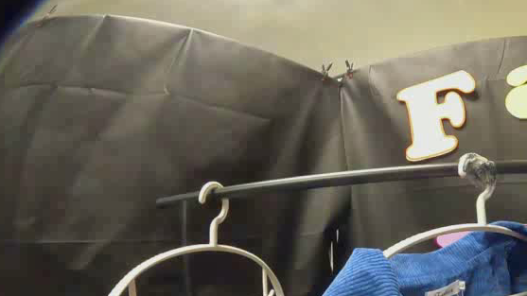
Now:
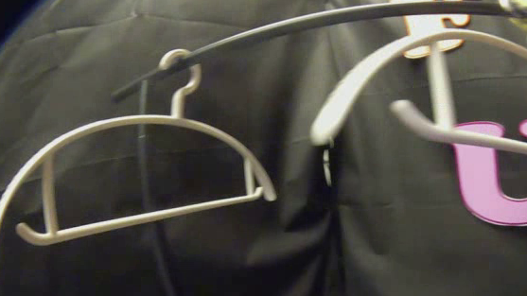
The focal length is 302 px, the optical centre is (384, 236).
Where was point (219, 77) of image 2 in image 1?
[241, 168]
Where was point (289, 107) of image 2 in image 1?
[302, 204]
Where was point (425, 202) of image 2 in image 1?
hidden
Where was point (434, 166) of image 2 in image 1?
hidden
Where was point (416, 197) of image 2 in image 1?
hidden
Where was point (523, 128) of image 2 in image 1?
hidden
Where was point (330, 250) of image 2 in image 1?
out of view
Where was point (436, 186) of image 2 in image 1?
hidden
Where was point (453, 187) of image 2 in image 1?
hidden
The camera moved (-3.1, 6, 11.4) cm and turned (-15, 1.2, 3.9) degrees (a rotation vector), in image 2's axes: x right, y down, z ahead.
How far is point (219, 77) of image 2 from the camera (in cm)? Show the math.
Same point in image 1: (241, 168)
Lens distortion: too large to triangulate
Depth by eye ≈ 52.3 cm
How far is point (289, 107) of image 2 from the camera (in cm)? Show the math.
Same point in image 1: (302, 204)
Lens distortion: too large to triangulate
Depth by eye ≈ 73.9 cm
